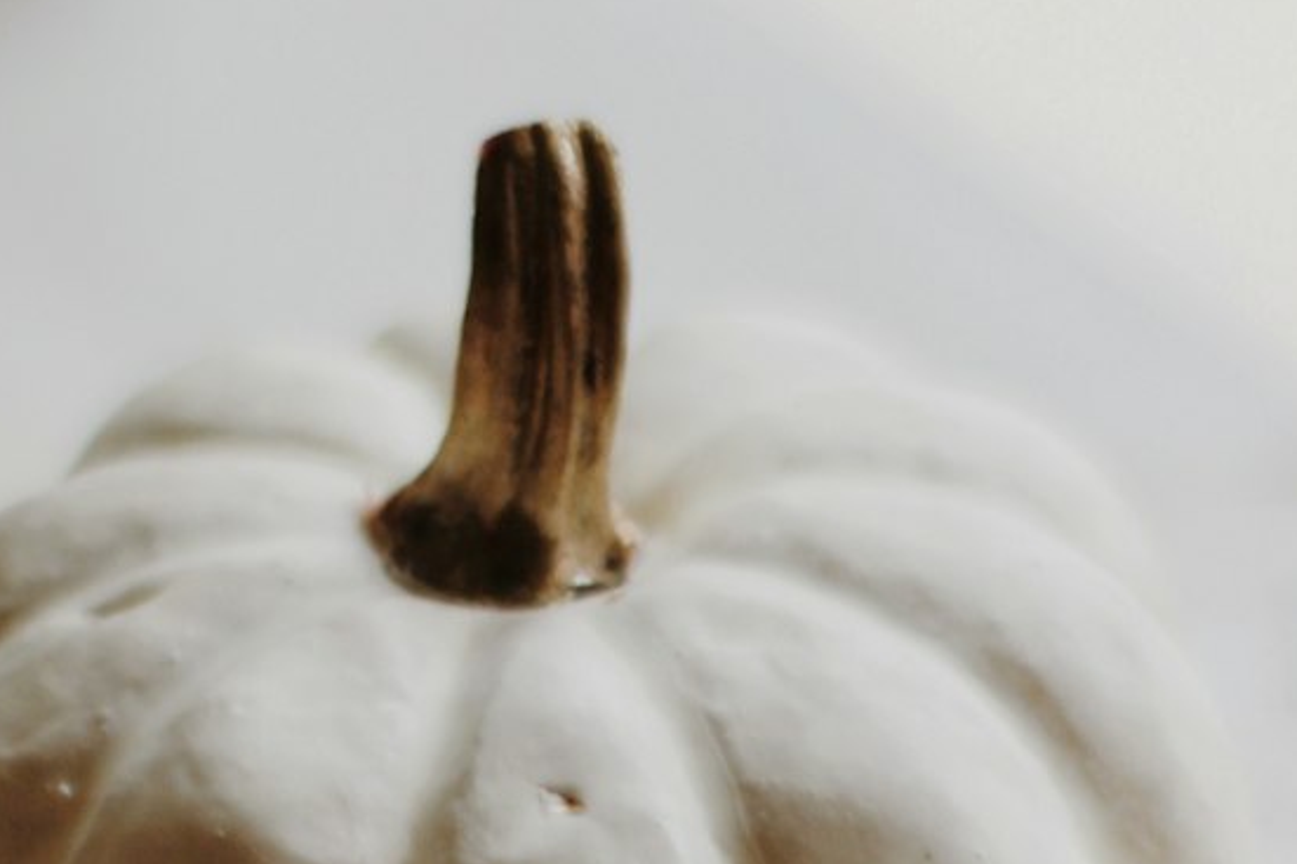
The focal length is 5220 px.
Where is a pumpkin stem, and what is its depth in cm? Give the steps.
Position in the image: (526, 389)
Opposite edges: (495, 603), (568, 130)
Size in the image = √((568 - 495)² + (603 - 130)²) = 479 px
True size ≈ 2.5 cm
Distance = focal length × true size / size in the image = 5220 × 2.5 / 479 = 27.2 cm
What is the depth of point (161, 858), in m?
0.256
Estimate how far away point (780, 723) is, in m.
0.261
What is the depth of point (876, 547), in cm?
27.2
